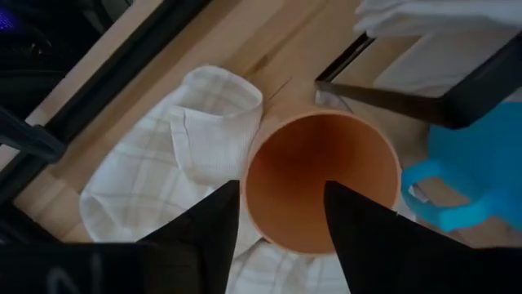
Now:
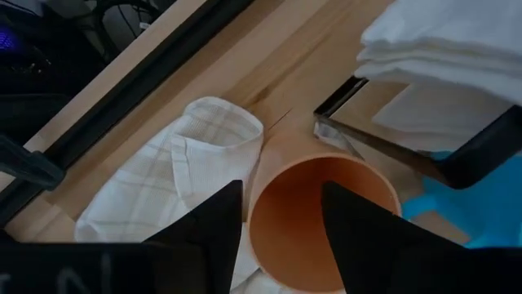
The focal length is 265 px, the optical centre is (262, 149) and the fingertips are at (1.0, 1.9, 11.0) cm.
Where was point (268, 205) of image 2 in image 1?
[267, 172]
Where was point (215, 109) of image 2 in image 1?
[213, 79]
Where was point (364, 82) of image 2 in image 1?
[366, 45]
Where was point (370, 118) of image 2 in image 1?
[373, 81]
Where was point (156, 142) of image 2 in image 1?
[154, 114]
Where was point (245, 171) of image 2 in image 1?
[245, 142]
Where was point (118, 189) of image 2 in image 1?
[120, 161]
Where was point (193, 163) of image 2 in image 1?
[193, 134]
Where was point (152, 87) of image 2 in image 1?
[150, 55]
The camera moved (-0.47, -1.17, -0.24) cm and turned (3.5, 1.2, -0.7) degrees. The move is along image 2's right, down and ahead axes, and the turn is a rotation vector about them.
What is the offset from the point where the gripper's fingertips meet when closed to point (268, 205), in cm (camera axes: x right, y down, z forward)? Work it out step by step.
In image 1: (267, 172)
Lens distortion: small
Without the rotation = (267, 172) rotated by (-3.5, -1.2, 0.7) degrees = (261, 188)
Shift in y = 188 - 205 = -17 px
Pixels from centre = 188 - 149 = 39 px
Depth = (focal length * move down - pixels from centre * move ahead) / shift = (265 * (-1.17) - 39 * (-0.24)) / (-17) = (-310.05 - (-9.36)) / (-17) = -300.69 / (-17) = 17.7 cm
Right of the camera = (x - centre x) * depth / focal length = (268 - 262) * 17.7 / 265 = 0.4 cm
Down from the camera = (y - centre y) * depth / focal length = (205 - 149) * 17.7 / 265 = 3.7 cm
From the fingertips = (right, down, depth) - fingertips = (0.4, 3.7, 17.7) - (1.0, 1.9, 11.0) = (-0.6, 1.8, 6.7) cm
Between the fingers? no
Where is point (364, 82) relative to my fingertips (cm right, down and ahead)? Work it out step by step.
In image 1: (366, 45)
Lens distortion: small
Without the rotation = (366, 45) rotated by (-3.5, -1.2, 0.7) degrees = (359, 65)
Shift in y = 65 - 82 = -17 px
Pixels from centre = 65 - 149 = -84 px
Depth = (focal length * move down - pixels from centre * move ahead) / shift = (265 * (-1.17) - (-84) * (-0.24)) / (-17) = (-310.05 - 20.16) / (-17) = -330.21 / (-17) = 19.4 cm
Right of the camera ~ 7.6 cm
Down from the camera ~ -5.0 cm
From the fingertips = (right, down, depth) - fingertips = (7.6, -5.0, 19.4) - (1.0, 1.9, 11.0) = (6.6, -6.9, 8.4) cm
Between the fingers? no
